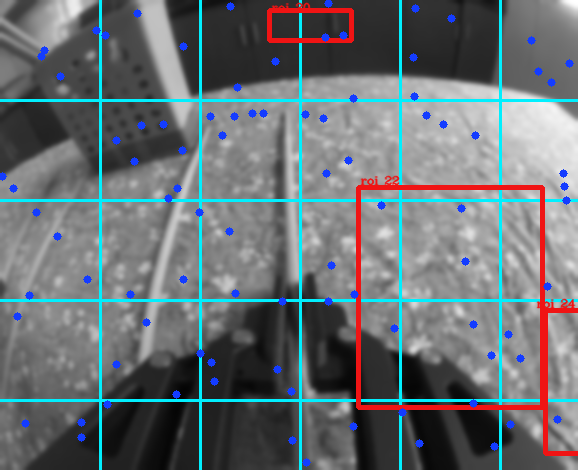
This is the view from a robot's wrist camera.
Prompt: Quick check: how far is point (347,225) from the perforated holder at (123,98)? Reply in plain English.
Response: It comes to 8.0 inches.

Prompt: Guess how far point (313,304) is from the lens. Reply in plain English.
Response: 3.9 inches from the camera.

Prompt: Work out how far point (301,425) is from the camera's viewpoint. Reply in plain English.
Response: Looks like 3.6 inches.

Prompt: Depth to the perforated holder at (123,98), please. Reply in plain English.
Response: Estimated at 6.6 inches.

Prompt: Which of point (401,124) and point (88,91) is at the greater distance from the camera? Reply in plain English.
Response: Point (401,124), I'd say.

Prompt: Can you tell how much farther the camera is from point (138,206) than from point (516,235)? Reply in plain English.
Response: Around 2.2 inches deeper.

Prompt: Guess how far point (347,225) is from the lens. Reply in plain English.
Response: The depth is 6.0 inches.

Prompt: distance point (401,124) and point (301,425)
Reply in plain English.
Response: ~9.5 inches

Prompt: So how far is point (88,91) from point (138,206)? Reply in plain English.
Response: I'd say 4.5 inches.

